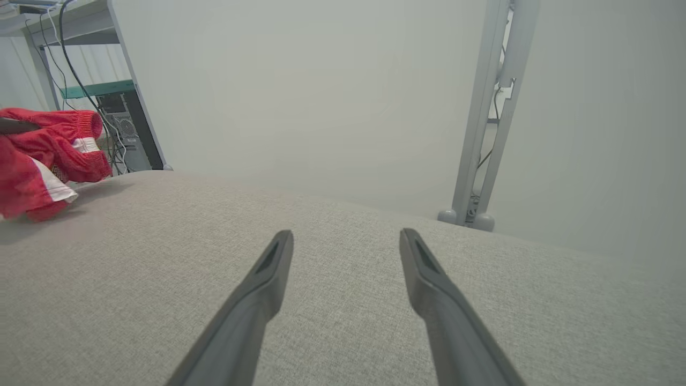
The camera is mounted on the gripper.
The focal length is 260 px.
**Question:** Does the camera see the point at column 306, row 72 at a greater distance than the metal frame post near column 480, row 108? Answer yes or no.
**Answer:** yes

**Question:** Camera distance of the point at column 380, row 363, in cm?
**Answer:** 15.0 cm or so.

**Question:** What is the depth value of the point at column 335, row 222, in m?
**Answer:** The depth is 0.300 m.

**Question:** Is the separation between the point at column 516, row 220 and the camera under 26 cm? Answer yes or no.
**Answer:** no

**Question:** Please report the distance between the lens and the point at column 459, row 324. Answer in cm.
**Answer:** It's about 6.7 cm away.

